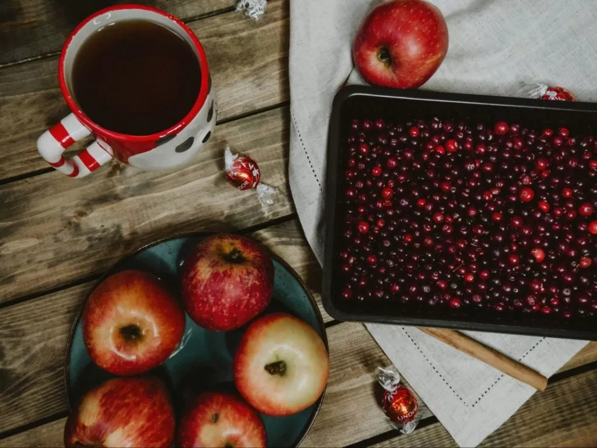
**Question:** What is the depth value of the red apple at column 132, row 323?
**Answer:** 54.7 cm

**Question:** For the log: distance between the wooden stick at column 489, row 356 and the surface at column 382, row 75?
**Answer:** 23.1 cm

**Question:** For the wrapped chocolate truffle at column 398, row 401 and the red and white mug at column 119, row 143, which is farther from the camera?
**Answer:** The wrapped chocolate truffle

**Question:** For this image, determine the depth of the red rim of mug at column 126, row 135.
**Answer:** 49.4 cm

